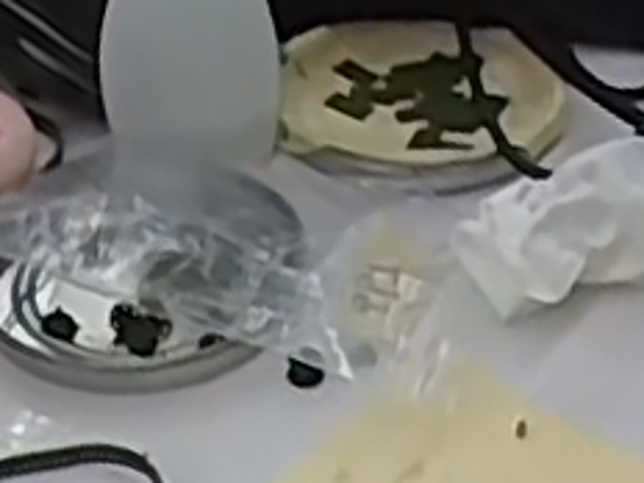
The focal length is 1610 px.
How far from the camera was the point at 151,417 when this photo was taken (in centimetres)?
36.2

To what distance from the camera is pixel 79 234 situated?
383 mm

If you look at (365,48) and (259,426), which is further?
(365,48)

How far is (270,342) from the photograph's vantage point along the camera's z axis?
36.2 centimetres

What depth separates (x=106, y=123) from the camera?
0.434 meters

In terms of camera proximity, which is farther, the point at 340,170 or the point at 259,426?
the point at 340,170

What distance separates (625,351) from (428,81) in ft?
0.390

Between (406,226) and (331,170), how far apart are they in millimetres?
34

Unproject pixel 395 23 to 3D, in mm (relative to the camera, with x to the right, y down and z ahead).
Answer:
(22, -65, 480)

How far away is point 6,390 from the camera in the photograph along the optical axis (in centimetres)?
37.1

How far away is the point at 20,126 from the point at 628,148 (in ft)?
0.512

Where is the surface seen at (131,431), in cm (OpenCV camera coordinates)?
(-4.2, 4.2, 35.6)

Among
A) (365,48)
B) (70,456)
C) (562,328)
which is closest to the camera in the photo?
(70,456)

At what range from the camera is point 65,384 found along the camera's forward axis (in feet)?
1.221

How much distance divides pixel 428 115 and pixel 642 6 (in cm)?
8.3

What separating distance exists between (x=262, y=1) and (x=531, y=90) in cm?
8.7

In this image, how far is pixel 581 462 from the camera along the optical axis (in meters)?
0.350

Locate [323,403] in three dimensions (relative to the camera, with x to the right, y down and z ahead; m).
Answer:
(0.000, 0.036, 0.359)

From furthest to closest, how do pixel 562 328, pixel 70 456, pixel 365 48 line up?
pixel 365 48, pixel 562 328, pixel 70 456

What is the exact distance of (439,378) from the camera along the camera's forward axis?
0.359 meters

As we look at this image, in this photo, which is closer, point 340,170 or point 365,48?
point 340,170

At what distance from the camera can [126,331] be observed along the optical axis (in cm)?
38.2
